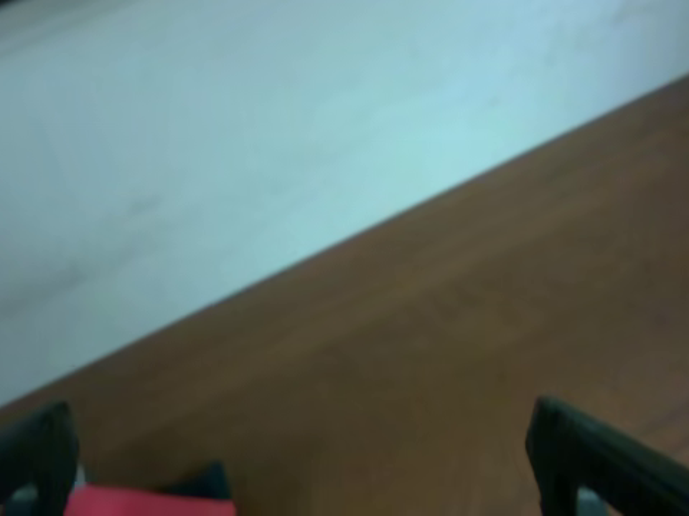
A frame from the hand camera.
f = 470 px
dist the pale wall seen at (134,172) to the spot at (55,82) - 11.4 cm
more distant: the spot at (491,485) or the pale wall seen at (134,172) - the pale wall seen at (134,172)
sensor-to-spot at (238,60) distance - 47.7 cm
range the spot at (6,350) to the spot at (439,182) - 60.8 cm
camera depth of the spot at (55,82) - 42.6 cm
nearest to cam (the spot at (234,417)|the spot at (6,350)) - the spot at (234,417)
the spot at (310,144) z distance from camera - 55.5 cm
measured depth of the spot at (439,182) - 65.5 cm
